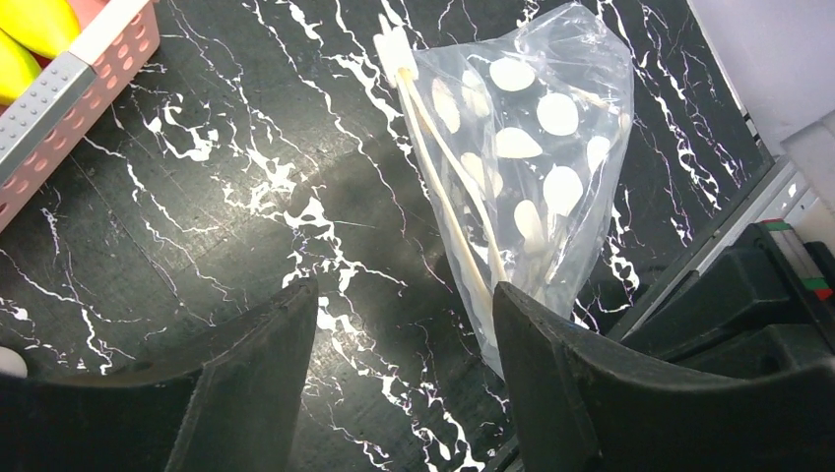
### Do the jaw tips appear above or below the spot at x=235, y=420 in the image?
above

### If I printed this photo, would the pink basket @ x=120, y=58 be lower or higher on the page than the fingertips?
higher

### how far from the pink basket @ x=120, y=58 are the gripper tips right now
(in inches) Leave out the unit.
8.4

